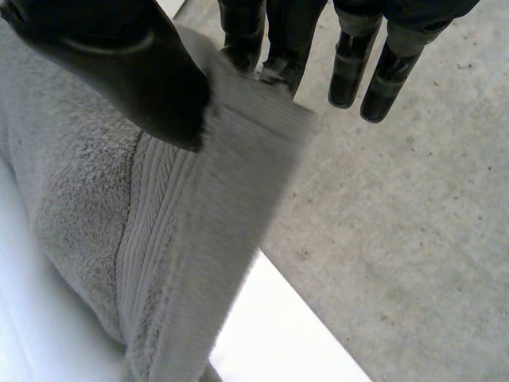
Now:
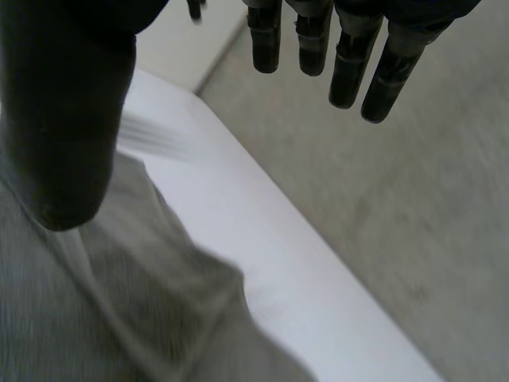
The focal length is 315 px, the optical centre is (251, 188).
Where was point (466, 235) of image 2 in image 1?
[335, 205]
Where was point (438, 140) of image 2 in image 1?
[316, 131]
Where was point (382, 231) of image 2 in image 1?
[277, 206]
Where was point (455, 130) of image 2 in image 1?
[327, 124]
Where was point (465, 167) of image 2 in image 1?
[334, 152]
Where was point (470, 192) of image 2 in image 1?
[337, 172]
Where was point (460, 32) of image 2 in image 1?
[330, 47]
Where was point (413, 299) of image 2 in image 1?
[300, 259]
